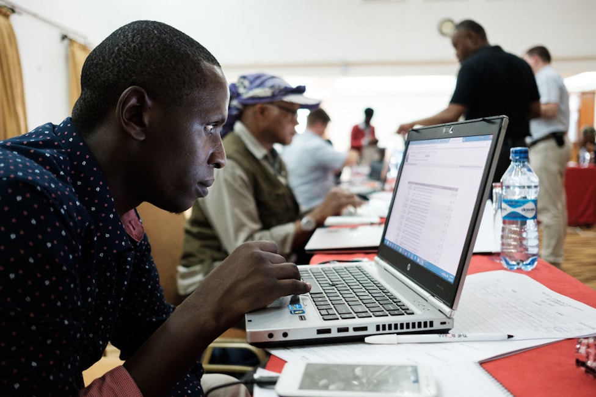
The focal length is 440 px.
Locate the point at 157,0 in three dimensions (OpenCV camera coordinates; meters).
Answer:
(-2.01, -2.84, 6.31)

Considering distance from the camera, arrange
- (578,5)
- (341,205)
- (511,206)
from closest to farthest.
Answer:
(511,206)
(341,205)
(578,5)

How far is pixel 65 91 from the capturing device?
15.3 ft

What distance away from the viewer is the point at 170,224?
4.85 ft

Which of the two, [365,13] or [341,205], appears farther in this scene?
[365,13]

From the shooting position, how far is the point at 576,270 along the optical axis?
3387 millimetres

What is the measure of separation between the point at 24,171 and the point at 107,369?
2.75 ft

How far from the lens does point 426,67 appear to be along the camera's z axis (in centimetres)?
607

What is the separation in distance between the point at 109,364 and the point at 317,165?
206 centimetres

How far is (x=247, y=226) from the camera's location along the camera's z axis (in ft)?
5.30

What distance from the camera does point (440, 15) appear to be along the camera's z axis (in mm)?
5934

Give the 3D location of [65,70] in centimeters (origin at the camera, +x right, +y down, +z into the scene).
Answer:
(-247, -136, 465)

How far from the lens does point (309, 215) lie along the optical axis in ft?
6.15

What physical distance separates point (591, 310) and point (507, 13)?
6.21 m

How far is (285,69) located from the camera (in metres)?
6.13

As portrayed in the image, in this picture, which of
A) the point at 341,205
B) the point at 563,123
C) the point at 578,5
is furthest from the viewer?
the point at 578,5

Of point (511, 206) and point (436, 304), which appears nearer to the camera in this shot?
point (436, 304)

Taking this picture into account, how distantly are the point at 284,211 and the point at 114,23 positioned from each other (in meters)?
5.02

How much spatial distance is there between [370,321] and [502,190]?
858 millimetres

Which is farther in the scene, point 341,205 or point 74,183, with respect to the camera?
point 341,205

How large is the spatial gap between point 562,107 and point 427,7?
328cm

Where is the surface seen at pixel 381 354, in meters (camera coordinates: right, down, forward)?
(0.11, 0.21, 0.59)

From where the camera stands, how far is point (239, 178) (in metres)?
1.66
